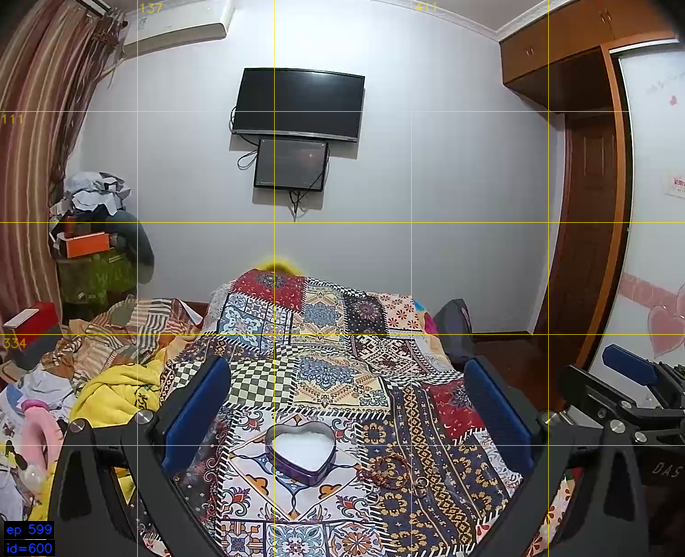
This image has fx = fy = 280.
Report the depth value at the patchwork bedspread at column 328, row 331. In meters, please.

I'd say 0.84 meters.

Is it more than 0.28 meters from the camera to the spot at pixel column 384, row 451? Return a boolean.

True

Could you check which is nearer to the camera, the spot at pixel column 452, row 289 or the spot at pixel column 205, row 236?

It looks like the spot at pixel column 205, row 236 is nearer.

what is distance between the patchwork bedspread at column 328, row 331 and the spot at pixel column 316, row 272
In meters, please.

They're about 0.90 meters apart.

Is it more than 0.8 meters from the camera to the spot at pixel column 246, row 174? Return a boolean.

True

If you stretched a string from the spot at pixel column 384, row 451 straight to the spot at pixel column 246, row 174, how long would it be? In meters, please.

I get 1.56 meters.

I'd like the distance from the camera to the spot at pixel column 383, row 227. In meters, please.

Around 1.67 meters.

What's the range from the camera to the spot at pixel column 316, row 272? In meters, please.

It's 1.71 meters away.

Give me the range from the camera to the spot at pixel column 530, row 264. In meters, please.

Around 1.88 meters.

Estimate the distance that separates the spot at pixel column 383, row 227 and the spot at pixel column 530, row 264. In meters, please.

I get 1.30 meters.

